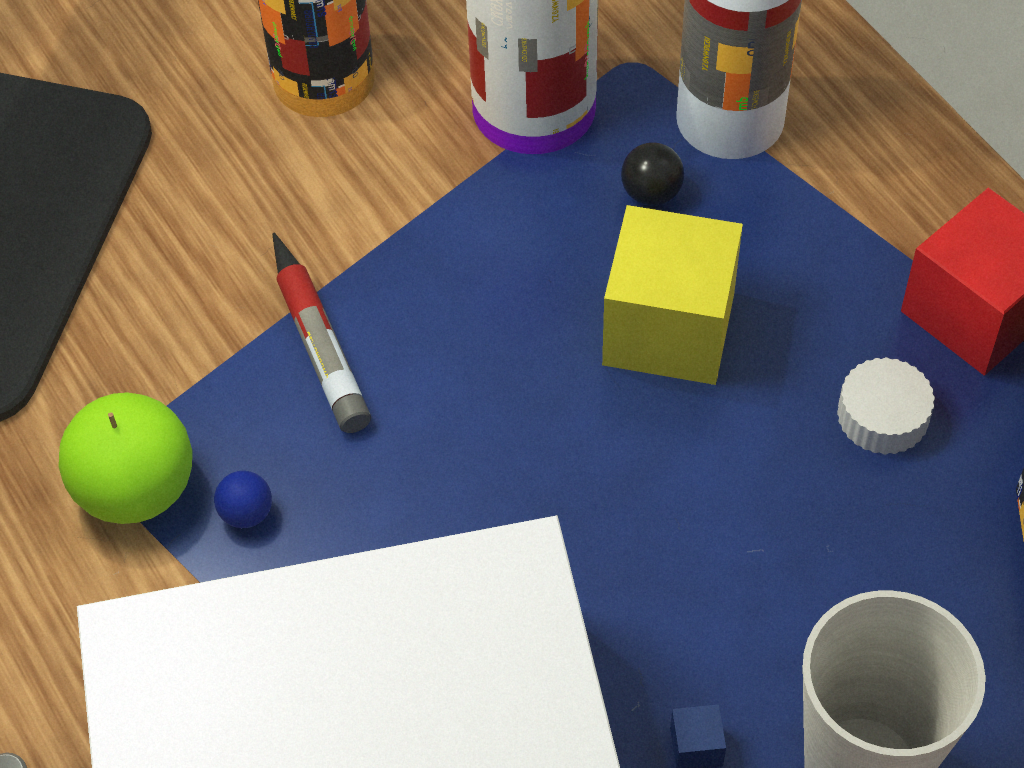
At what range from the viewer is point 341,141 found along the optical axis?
1.120 meters

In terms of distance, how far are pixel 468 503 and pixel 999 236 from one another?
295 mm

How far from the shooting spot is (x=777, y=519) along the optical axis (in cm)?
98.2

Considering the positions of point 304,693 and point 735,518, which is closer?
point 304,693

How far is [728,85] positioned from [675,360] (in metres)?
0.154

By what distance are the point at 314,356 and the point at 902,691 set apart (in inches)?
13.31

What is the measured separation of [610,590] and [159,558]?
0.718 feet

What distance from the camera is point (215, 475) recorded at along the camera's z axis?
1.002 m

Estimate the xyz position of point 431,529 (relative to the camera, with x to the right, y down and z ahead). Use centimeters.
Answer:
(-3.9, 7.1, 98.3)

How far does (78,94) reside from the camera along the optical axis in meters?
1.130

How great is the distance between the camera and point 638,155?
1068 millimetres

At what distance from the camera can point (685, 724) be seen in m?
0.902

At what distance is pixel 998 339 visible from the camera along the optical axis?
100.0 centimetres

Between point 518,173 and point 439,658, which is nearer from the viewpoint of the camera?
point 439,658

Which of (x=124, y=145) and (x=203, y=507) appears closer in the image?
(x=203, y=507)

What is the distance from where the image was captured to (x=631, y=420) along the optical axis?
3.330 ft

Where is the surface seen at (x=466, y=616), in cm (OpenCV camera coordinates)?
(-1.9, 9.9, 85.9)
